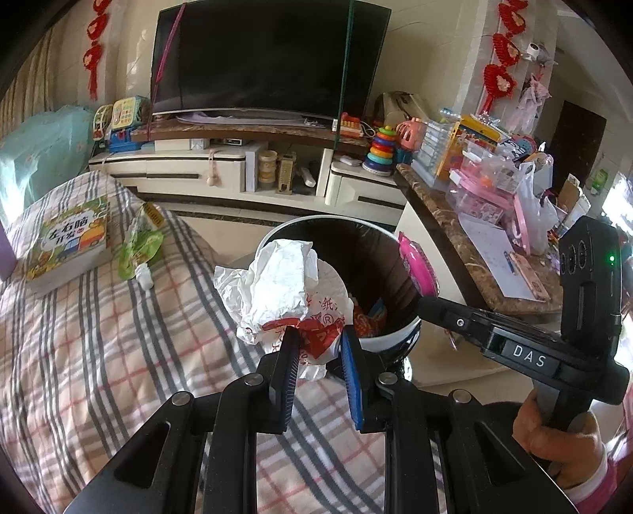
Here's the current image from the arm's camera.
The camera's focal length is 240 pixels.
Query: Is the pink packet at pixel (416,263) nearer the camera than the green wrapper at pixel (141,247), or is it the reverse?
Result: pink packet
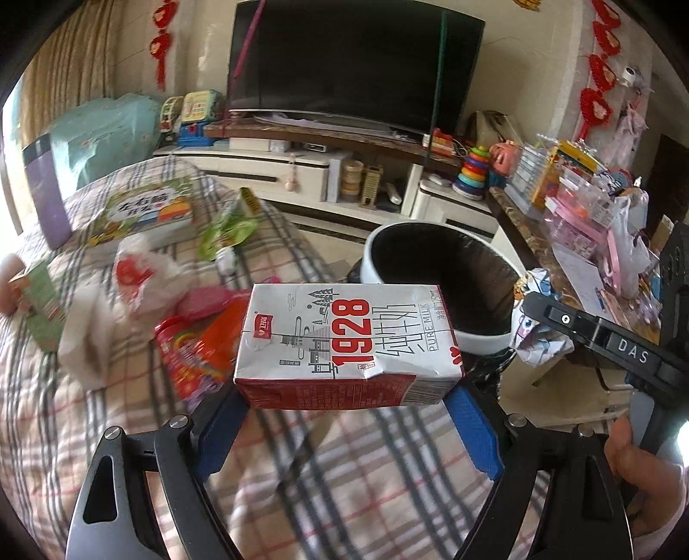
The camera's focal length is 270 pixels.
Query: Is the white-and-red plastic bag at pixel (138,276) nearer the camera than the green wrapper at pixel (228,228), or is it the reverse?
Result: white-and-red plastic bag
